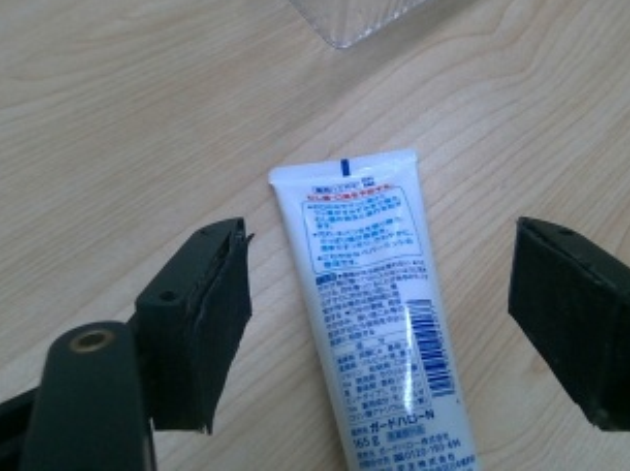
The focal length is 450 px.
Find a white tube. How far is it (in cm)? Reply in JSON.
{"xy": [370, 317], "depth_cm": 14.9}
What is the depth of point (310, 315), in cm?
16.2
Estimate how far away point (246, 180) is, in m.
0.19
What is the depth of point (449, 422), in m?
0.14
